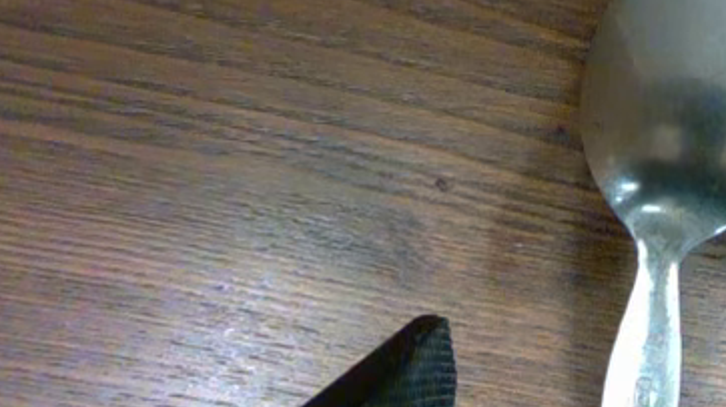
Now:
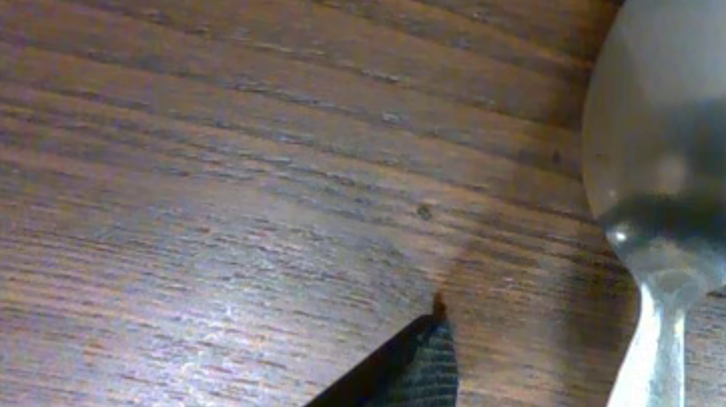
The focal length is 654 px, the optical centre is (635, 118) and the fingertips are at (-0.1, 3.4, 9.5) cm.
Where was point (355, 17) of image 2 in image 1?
[378, 7]
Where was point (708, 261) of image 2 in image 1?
[699, 224]
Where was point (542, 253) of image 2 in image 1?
[549, 220]
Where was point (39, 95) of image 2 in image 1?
[96, 84]
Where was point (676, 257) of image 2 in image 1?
[670, 220]
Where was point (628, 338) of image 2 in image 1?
[627, 297]
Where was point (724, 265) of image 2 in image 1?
[714, 227]
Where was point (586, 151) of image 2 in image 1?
[586, 124]
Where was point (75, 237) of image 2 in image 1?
[126, 213]
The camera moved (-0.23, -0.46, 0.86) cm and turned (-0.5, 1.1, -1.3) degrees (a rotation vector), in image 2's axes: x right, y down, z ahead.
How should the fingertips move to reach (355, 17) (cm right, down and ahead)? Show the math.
In image 1: (378, 7)
Lens distortion: small
With the camera's turn undone = (378, 7) rotated by (0.5, -1.1, 1.3) degrees = (366, -6)
Disparity in y = -6 - 17 = -23 px
Pixels from centre = -6 - 118 = -124 px
Depth = (focal length · move down - pixels from centre · move ahead) / disparity = (654 · (-0.46) - (-124) · 0.86) / (-23) = (-300.84 - (-106.64)) / (-23) = -194.2 / (-23) = 8.4 cm
Right of the camera = (x - centre x) · depth / focal length = (355 - 635) · 8.4 / 654 = -3.6 cm
Down from the camera = (y - centre y) · depth / focal length = (17 - 118) · 8.4 / 654 = -1.3 cm
Offset = (right, down, depth) - fingertips = (-3.6, -1.3, 8.4) - (-0.1, 3.4, 9.5) = (-3.5, -4.7, -1.1) cm
Between the fingers? no
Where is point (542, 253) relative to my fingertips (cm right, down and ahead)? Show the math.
In image 1: (549, 220)
Lens distortion: small
With the camera's turn undone = (549, 220) rotated by (0.5, -1.1, 1.3) degrees = (534, 212)
Disparity in y = 212 - 253 = -41 px
Pixels from centre = 212 - 118 = 94 px
Depth = (focal length · move down - pixels from centre · move ahead) / disparity = (654 · (-0.46) - 94 · 0.86) / (-41) = (-300.84 - 80.84) / (-41) = -381.68 / (-41) = 9.3 cm
Right of the camera = (x - centre x) · depth / focal length = (542 - 635) · 9.3 / 654 = -1.3 cm
Down from the camera = (y - centre y) · depth / focal length = (253 - 118) · 9.3 / 654 = 1.9 cm
Offset = (right, down, depth) - fingertips = (-1.3, 1.9, 9.3) - (-0.1, 3.4, 9.5) = (-1.2, -1.5, -0.2) cm
Between the fingers? maybe
